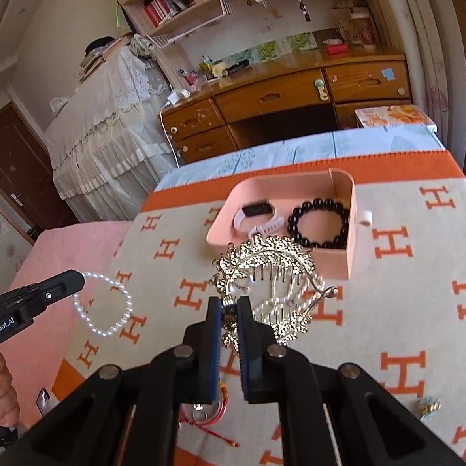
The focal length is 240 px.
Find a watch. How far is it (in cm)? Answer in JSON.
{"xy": [261, 208], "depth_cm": 34.7}
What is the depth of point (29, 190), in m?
2.332
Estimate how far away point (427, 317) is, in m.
0.163
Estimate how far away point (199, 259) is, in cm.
35.9
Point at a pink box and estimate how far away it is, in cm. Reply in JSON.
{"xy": [285, 191], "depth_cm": 34.5}
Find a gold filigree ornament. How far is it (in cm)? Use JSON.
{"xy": [278, 255], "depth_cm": 16.8}
